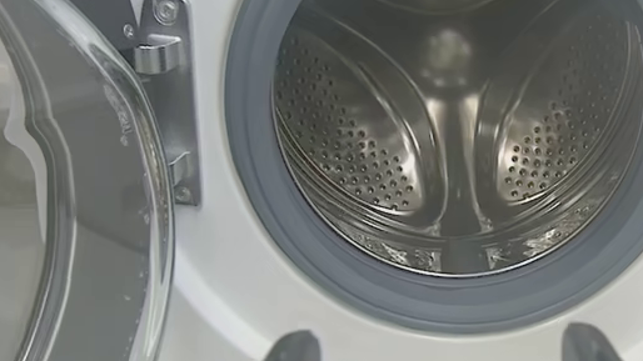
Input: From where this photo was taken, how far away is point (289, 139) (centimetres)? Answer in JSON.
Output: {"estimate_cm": 45.3}
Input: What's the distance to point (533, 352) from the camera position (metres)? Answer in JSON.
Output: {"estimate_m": 0.479}
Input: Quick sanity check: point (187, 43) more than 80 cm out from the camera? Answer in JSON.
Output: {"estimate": false}
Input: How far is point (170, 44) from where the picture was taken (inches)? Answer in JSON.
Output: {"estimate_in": 15.8}
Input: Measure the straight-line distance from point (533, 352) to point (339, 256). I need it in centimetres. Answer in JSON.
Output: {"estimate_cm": 18.0}
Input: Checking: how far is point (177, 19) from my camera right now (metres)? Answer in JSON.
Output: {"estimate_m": 0.405}
